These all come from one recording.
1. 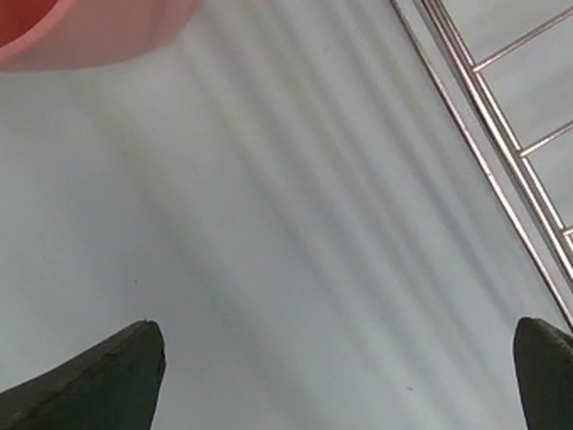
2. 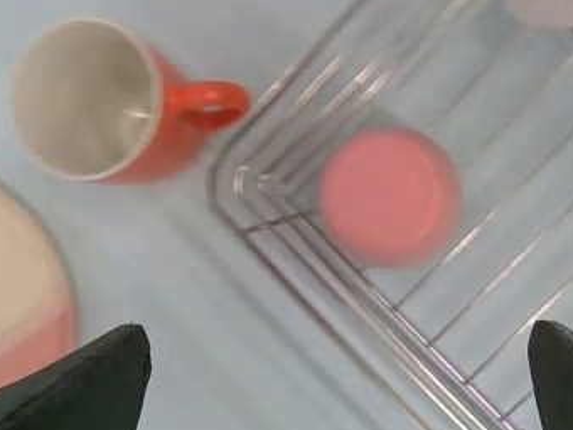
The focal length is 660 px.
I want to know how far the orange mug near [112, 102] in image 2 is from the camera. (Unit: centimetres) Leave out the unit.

41.8

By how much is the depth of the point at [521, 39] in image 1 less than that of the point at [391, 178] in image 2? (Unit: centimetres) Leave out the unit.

5.5

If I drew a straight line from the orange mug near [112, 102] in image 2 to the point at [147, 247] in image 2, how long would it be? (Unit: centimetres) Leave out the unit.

9.4

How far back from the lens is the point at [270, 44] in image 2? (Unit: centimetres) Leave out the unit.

42.8

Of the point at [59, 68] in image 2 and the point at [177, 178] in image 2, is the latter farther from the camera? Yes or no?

yes

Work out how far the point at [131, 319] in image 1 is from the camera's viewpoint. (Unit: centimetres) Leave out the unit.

26.3

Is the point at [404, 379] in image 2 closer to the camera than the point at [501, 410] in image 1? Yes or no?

no

